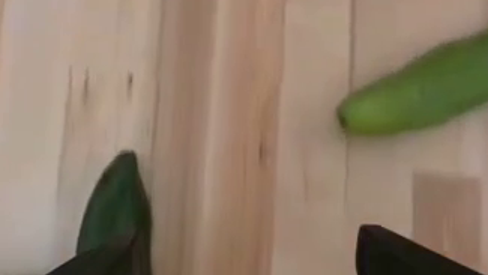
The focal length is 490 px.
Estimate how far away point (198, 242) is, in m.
0.292
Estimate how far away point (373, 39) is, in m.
0.316
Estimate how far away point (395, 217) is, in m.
0.303
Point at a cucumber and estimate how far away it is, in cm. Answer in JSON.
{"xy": [487, 63], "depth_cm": 28.0}
